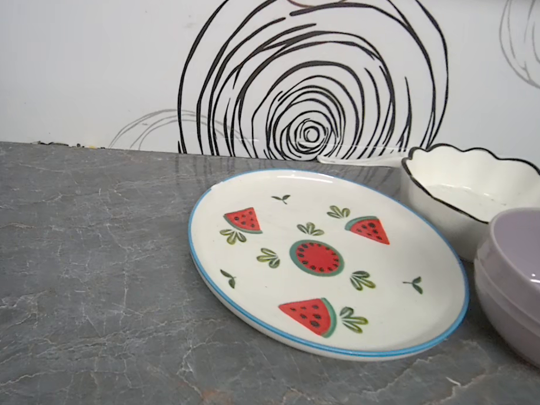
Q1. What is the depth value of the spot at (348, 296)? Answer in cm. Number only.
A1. 30.4

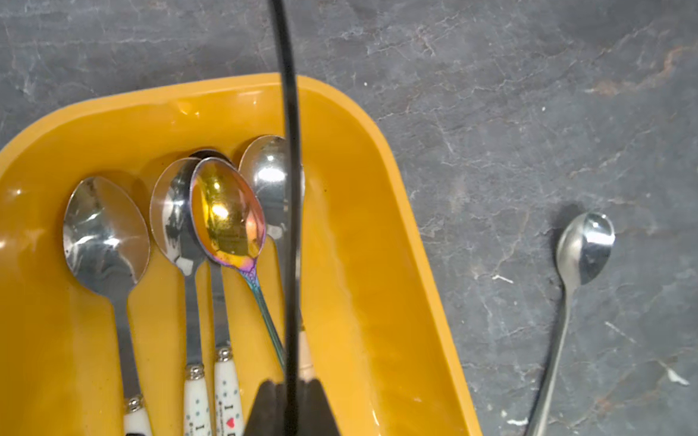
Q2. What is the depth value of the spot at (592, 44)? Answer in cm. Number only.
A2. 34.0

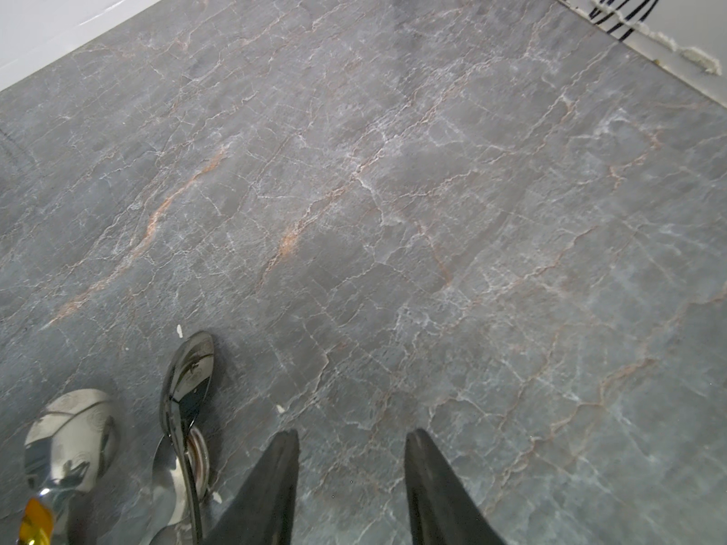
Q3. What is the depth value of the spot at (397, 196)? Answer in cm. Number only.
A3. 19.6

